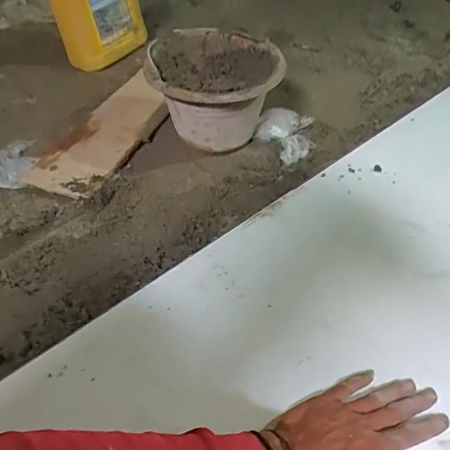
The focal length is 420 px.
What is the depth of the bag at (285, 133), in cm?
86.2
